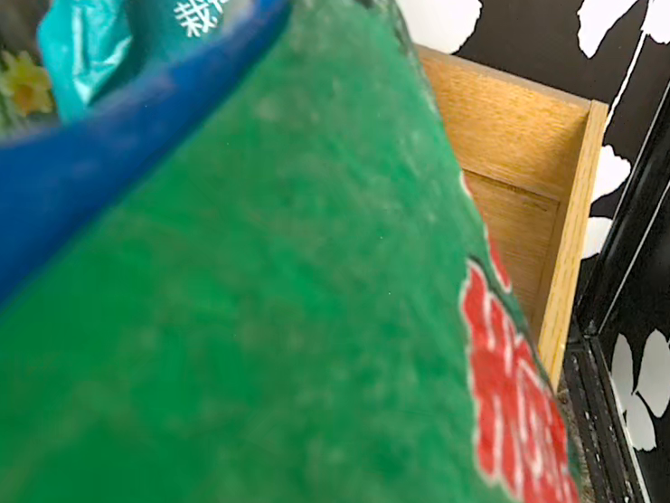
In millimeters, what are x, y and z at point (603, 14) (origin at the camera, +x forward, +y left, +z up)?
(499, -243, 202)

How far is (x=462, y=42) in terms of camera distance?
53.3 centimetres

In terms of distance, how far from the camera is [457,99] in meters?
0.407

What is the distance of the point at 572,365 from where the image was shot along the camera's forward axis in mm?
731

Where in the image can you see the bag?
(200, 380)

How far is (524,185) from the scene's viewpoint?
426 mm

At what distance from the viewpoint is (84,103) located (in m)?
0.210

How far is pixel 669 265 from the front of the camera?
1.956 ft

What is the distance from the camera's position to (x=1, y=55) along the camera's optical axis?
238 millimetres

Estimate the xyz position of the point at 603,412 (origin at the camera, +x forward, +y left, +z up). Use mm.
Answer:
(711, -330, -188)

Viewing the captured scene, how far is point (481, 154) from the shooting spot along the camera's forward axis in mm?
427
